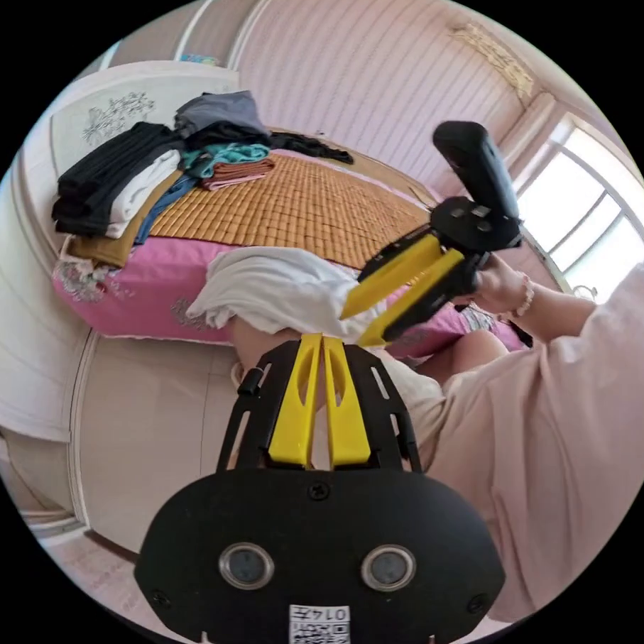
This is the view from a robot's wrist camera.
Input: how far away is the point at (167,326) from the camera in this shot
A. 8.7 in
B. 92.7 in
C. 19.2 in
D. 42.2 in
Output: C
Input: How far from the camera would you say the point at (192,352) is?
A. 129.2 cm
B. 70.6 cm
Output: B
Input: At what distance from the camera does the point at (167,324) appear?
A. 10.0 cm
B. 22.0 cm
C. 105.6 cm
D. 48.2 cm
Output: D
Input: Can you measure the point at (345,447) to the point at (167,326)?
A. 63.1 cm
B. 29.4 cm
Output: A
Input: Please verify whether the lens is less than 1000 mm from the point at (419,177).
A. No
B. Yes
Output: A
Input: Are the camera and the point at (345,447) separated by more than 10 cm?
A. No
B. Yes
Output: A
